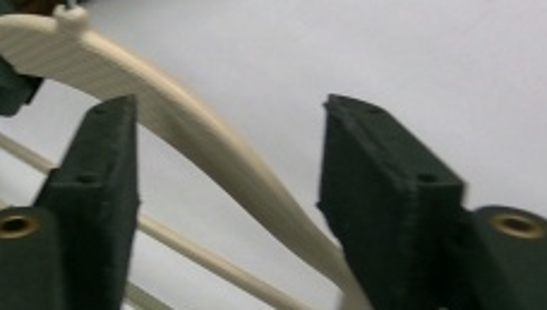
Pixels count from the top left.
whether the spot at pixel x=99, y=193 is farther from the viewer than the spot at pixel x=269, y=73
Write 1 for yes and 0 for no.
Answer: 0
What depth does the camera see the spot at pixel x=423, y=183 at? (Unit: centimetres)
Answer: 7.5 cm
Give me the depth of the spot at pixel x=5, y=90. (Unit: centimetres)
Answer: 13.7 cm
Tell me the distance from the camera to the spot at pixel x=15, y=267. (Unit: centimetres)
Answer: 5.7 cm
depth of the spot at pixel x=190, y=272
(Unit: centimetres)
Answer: 23.8 cm
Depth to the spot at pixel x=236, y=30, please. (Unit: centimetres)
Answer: 35.9 cm
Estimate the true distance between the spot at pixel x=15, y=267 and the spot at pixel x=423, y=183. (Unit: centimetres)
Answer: 5.3 cm
